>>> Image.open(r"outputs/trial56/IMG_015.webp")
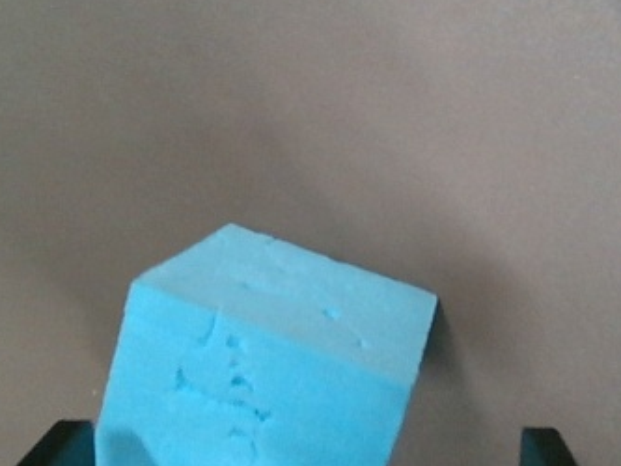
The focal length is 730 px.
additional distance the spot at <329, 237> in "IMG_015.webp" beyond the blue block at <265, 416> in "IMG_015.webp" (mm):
48
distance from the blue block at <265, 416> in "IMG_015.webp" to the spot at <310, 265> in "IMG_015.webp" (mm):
49
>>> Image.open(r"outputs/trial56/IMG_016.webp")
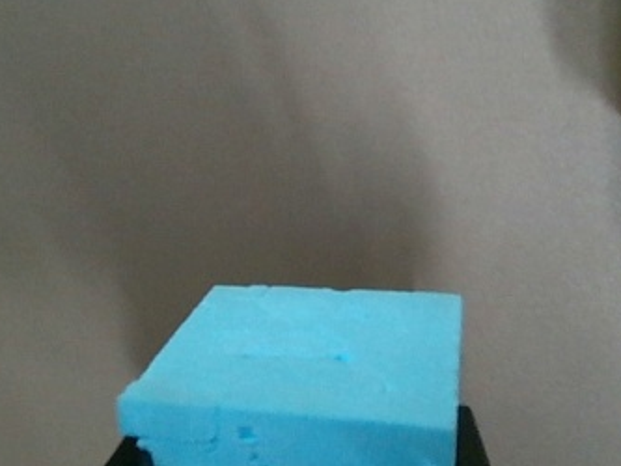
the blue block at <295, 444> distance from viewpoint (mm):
129
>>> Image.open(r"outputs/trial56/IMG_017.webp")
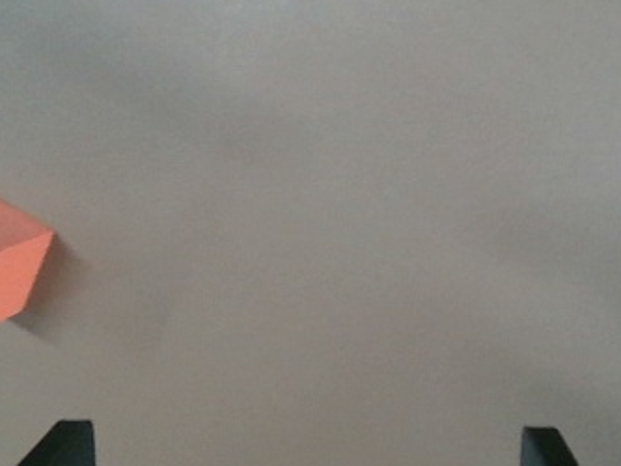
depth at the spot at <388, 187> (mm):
411
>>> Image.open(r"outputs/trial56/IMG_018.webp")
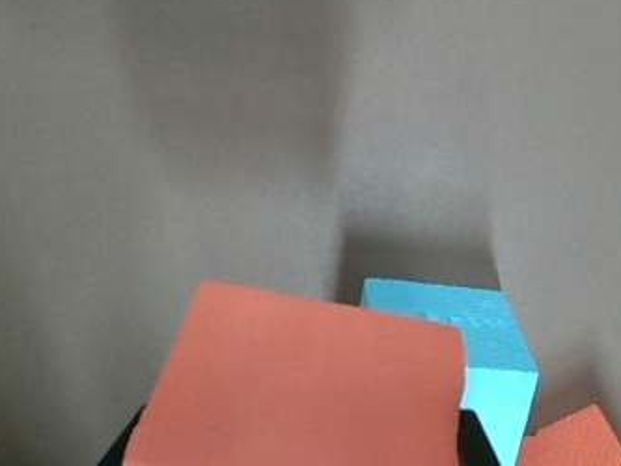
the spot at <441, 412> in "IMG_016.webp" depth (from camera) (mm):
127
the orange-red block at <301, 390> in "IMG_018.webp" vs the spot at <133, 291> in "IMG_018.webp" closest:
orange-red block at <301, 390> in "IMG_018.webp"
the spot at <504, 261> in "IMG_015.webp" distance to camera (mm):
186
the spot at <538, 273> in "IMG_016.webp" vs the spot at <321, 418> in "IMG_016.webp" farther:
spot at <538, 273> in "IMG_016.webp"
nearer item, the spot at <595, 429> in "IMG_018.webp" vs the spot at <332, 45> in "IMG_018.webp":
spot at <332, 45> in "IMG_018.webp"
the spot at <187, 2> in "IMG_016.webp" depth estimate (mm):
194
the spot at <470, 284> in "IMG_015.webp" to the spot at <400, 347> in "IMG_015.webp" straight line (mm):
43
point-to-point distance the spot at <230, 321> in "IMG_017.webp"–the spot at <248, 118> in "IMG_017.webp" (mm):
124
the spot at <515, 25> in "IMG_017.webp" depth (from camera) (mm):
378
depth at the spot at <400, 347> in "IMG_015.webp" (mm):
156
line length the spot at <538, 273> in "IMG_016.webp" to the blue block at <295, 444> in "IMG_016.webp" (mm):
97
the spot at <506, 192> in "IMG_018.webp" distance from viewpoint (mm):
285
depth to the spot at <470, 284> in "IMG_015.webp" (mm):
191
